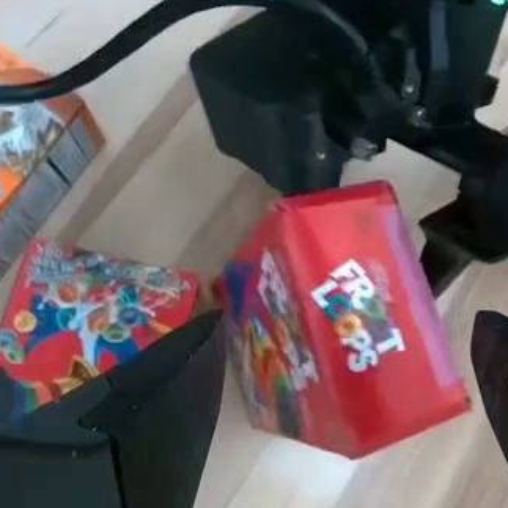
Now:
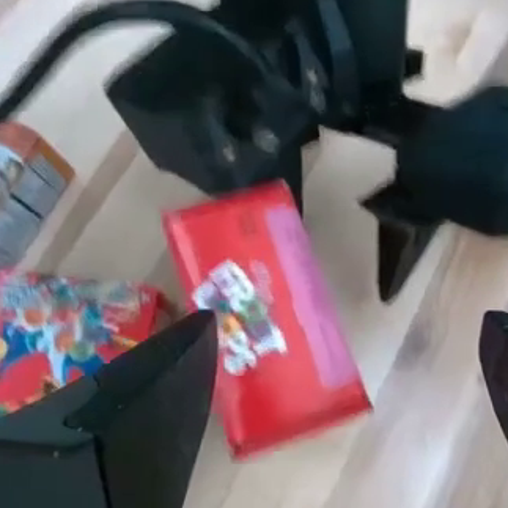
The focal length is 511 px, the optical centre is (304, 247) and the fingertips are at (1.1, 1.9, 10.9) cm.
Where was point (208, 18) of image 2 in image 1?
[329, 10]
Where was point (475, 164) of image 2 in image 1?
out of view
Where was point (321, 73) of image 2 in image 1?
[418, 87]
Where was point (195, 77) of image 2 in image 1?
[295, 70]
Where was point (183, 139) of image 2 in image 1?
[273, 129]
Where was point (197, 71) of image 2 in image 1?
[296, 63]
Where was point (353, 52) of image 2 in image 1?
[447, 70]
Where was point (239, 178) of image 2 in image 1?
[316, 177]
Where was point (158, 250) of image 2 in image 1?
[187, 235]
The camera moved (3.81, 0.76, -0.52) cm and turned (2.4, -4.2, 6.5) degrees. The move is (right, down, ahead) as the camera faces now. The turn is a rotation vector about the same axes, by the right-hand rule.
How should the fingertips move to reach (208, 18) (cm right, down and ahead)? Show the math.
In image 1: (329, 10)
Lens distortion: small
Without the rotation = (329, 10) rotated by (-2.4, 4.2, -6.5) degrees = (340, 31)
Disparity in x = 340 - 208 = 132 px
Pixels from centre = 340 - 304 = 36 px
Depth = (focal length · move right - pixels from centre · move ahead) / disparity = (511 · 3.81 - 36 · (-0.52)) / 132 = (1946.91 - (-18.72)) / 132 = 1965.63 / 132 = 14.9 cm
Right of the camera = (x - centre x) · depth / focal length = (208 - 304) · 14.9 / 511 = -2.8 cm
Down from the camera = (y - centre y) · depth / focal length = (18 - 247) · 14.9 / 511 = -6.7 cm
From the fingertips = (right, down, depth) - fingertips = (-2.8, -6.7, 14.9) - (1.1, 1.9, 10.9) = (-3.9, -8.6, 4.0) cm
Would the fingertips close on that exact spot? no
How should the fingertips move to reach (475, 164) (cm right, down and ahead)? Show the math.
In image 1: out of view, so can't triangulate
Depth by eye ≈ 14.9 cm
Right of the camera = (x - centre x) · depth / focal length = (475 - 304) · 14.9 / 511 = 5.0 cm
Down from the camera = (y - centre y) · depth / focal length = (164 - 247) · 14.9 / 511 = -2.4 cm
From the fingertips = (right, down, depth) - fingertips = (5.0, -2.4, 14.9) - (1.1, 1.9, 10.9) = (3.9, -4.3, 4.0) cm
Would the fingertips close on that exact spot? no
